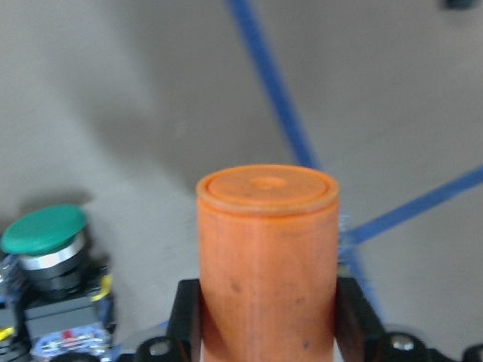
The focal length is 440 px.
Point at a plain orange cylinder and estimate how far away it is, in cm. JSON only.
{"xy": [268, 216], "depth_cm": 12.2}
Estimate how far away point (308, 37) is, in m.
0.228
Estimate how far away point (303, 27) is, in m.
0.226
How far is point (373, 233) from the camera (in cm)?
25.5
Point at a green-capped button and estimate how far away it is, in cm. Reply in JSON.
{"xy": [41, 232], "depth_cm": 21.2}
